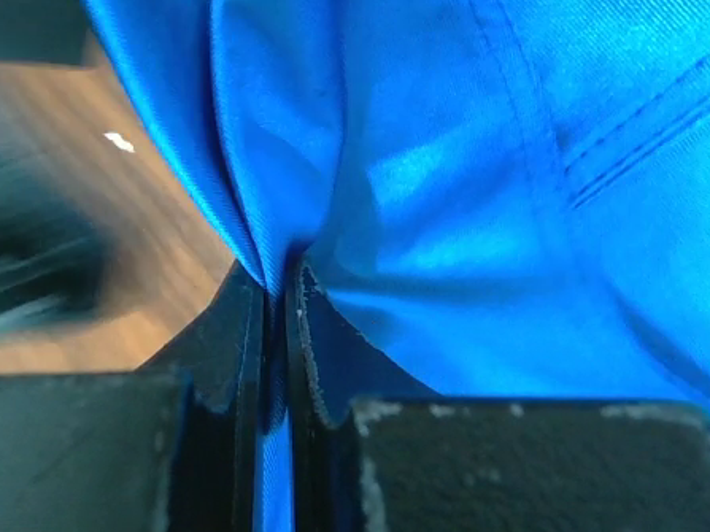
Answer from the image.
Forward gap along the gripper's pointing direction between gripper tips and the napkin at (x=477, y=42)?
1.7 cm
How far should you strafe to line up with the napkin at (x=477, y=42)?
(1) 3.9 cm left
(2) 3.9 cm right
2
